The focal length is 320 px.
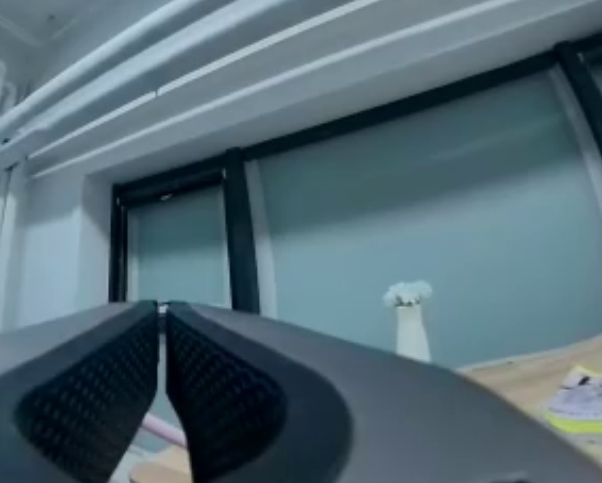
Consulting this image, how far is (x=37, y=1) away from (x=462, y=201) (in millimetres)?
2972

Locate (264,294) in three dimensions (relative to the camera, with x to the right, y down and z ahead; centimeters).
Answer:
(-15.9, 24.6, 154.2)

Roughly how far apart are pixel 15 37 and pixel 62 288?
212.0cm

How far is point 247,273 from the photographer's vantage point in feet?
4.90

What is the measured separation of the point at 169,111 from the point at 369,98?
94.7cm

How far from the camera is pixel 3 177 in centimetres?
153.3

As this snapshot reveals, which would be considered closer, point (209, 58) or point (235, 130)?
point (209, 58)

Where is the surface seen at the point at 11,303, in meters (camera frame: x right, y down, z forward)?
(-1.741, 0.533, 1.536)

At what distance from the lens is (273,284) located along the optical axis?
155.2cm

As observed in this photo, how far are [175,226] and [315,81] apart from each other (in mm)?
1068

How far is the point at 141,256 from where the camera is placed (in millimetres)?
1761

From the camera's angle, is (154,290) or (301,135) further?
(154,290)

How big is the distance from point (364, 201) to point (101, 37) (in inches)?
75.50

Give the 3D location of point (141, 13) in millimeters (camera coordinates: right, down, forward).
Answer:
(-878, -1361, 1430)

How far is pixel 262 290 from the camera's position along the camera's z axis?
154.5 centimetres

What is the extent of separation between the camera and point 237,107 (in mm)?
1315

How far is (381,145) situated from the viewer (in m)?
1.47

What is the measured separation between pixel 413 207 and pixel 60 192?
6.388 feet

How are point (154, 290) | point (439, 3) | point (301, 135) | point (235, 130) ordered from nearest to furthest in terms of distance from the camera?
point (439, 3), point (235, 130), point (301, 135), point (154, 290)

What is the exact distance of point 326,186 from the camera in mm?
1526

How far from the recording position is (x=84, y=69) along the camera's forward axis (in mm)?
937

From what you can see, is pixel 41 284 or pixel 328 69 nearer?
pixel 328 69

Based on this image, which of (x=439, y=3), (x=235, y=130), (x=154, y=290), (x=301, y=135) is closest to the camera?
(x=439, y=3)
